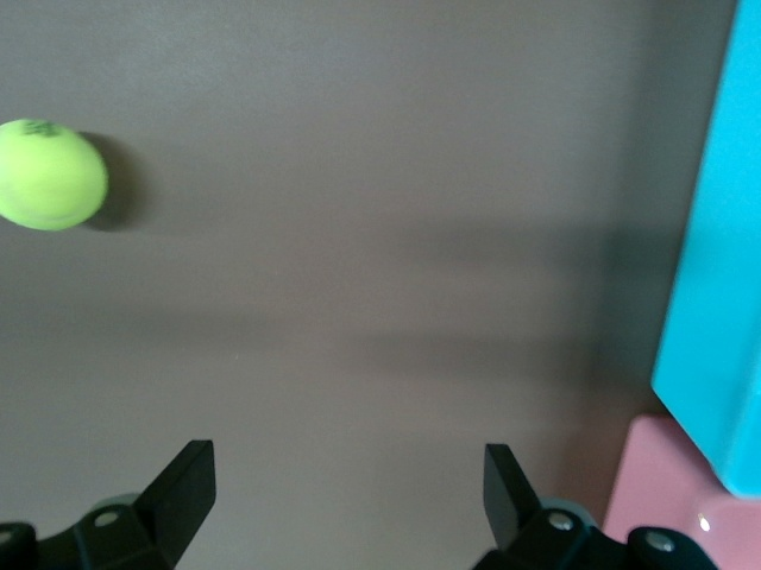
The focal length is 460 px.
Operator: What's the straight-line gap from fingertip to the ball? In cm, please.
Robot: 25 cm
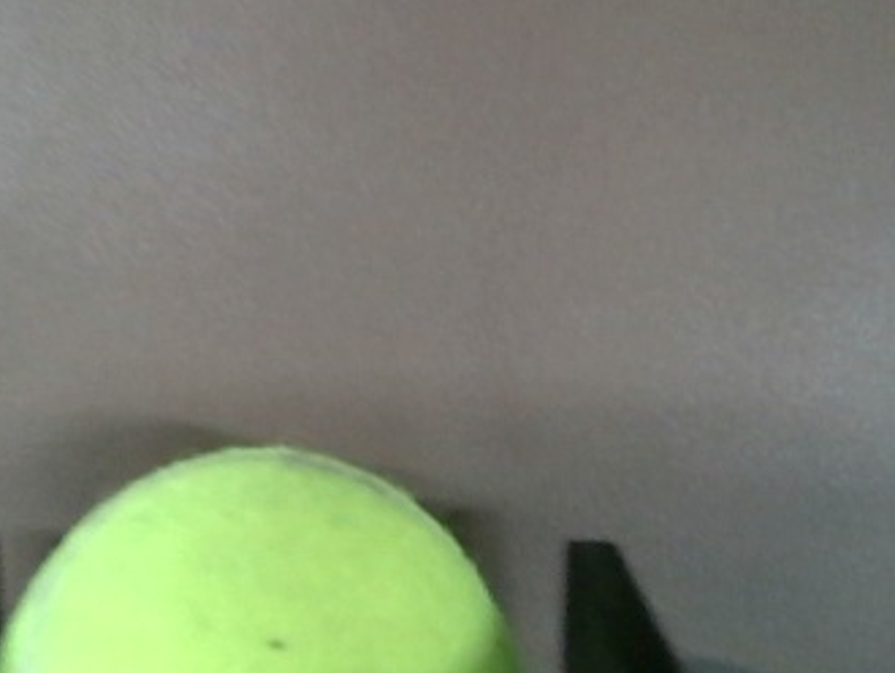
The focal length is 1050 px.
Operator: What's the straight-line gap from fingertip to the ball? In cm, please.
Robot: 4 cm
